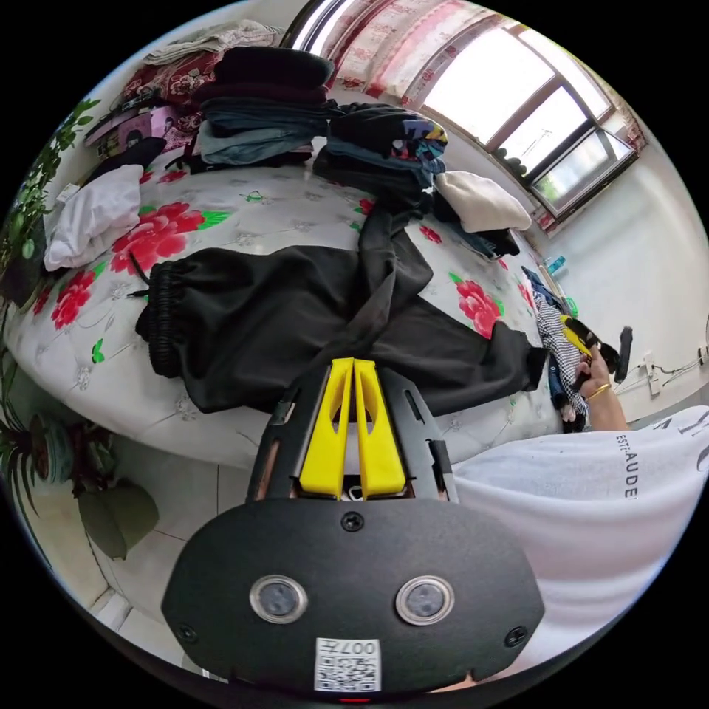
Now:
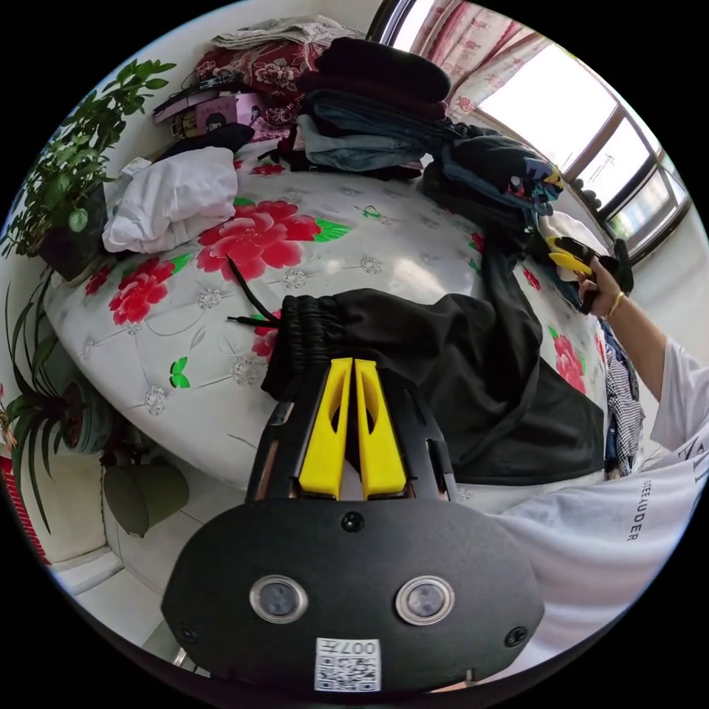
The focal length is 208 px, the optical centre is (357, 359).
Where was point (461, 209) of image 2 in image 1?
[350, 181]
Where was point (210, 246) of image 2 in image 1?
[120, 251]
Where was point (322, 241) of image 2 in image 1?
[204, 228]
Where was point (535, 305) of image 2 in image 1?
[430, 255]
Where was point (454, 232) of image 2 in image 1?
[339, 201]
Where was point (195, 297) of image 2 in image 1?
[108, 293]
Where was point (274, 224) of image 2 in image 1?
[168, 223]
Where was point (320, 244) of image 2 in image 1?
[203, 231]
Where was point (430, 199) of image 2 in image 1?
[321, 176]
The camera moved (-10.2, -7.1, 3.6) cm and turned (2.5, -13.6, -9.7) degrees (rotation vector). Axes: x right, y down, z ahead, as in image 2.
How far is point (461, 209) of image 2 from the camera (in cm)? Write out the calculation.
Same point in image 1: (350, 181)
Lens distortion: too large to triangulate
Depth: about 42.9 cm
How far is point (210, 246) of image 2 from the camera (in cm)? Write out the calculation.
Same point in image 1: (120, 251)
Lens distortion: too large to triangulate
Depth: about 24.3 cm
